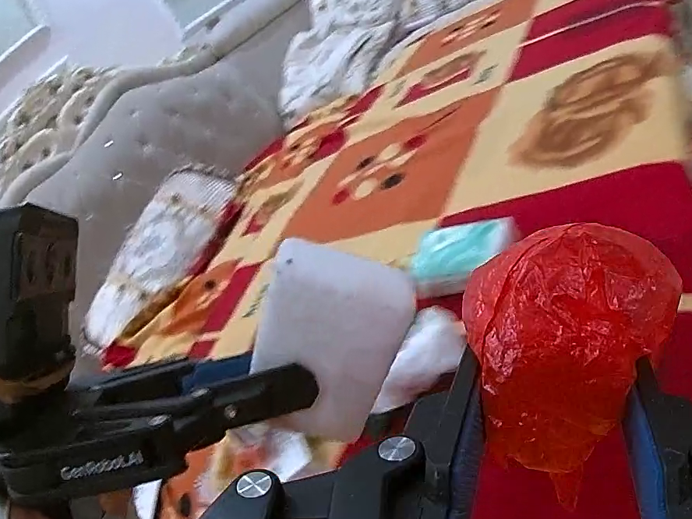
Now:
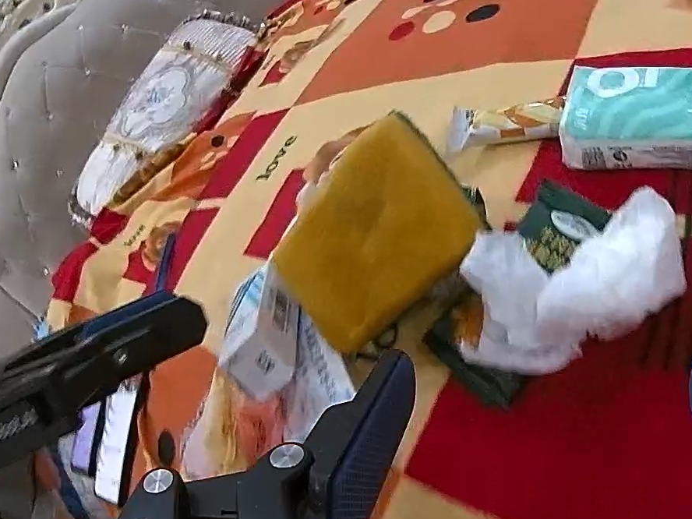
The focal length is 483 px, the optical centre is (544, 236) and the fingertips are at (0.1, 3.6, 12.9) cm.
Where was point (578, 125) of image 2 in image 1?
[418, 271]
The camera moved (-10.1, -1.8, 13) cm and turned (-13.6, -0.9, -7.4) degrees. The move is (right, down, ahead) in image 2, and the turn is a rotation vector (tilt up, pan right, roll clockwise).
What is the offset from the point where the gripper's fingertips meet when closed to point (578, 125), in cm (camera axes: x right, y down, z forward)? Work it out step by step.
In image 1: (418, 271)
Lens distortion: small
Corrected for the turn = (418, 271) rotated by (13.6, 0.9, 7.4) degrees = (428, 140)
Parallax in x = 428 - 578 = -150 px
Pixels from centre = 428 - 544 = -116 px
Depth = (focal length * move right - pixels from centre * move ahead) / parallax = (483 * (-10.1) - (-116) * 13) / (-150) = (-4878.3 - (-1508)) / (-150) = -3370.3 / (-150) = 22.5 cm
Right of the camera = (x - centre x) * depth / focal length = (578 - 544) * 22.5 / 483 = 1.6 cm
Down from the camera = (y - centre y) * depth / focal length = (125 - 236) * 22.5 / 483 = -5.2 cm
From the fingertips = (right, down, depth) - fingertips = (1.6, -5.2, 22.5) - (0.1, 3.6, 12.9) = (1.5, -8.8, 9.6) cm
Between the fingers? no
